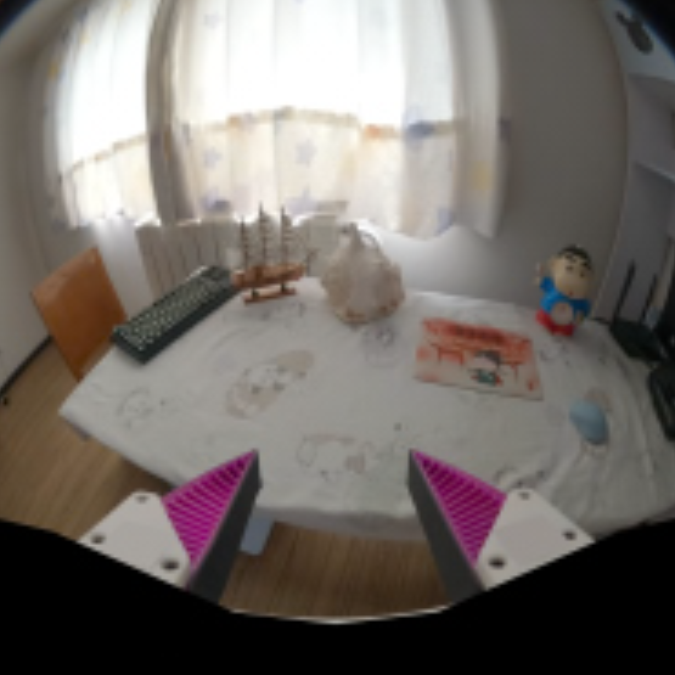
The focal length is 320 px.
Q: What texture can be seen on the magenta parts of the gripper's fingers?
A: Parallel ridges
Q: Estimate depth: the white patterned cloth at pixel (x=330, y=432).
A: 18.3 in
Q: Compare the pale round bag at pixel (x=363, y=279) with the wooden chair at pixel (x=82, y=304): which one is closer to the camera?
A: the pale round bag
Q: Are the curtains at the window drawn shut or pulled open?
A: The curtains are drawn shut across the window.
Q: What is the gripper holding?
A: The gripper is not holding anything.
